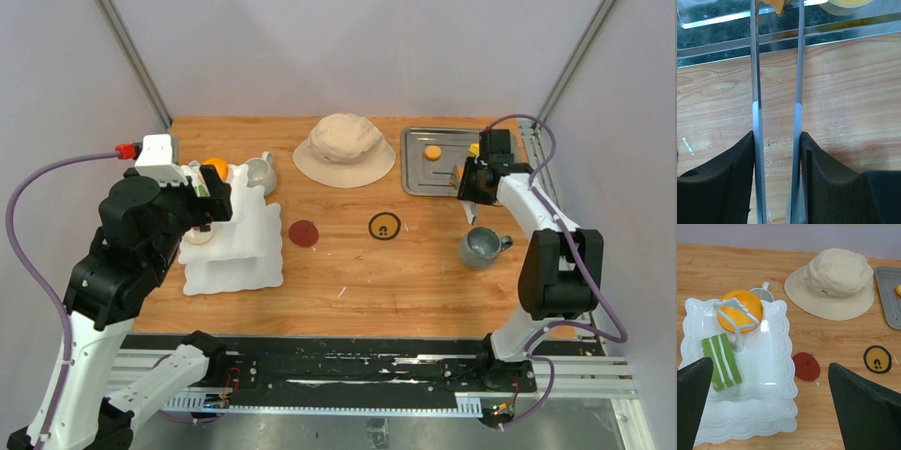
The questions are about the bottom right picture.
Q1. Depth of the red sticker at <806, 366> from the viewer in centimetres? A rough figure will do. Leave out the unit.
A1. 55

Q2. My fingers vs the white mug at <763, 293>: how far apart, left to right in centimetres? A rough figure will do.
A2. left by 3

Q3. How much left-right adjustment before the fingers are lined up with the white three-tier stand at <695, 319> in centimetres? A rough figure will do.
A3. left by 11

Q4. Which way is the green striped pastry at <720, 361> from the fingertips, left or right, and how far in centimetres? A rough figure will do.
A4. left by 6

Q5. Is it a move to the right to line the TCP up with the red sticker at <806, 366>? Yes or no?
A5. yes

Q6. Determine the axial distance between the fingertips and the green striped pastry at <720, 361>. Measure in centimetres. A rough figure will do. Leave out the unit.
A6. 5

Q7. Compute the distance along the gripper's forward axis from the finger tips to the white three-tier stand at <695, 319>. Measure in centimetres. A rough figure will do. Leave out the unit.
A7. 12

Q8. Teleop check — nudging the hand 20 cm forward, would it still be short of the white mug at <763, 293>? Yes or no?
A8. yes

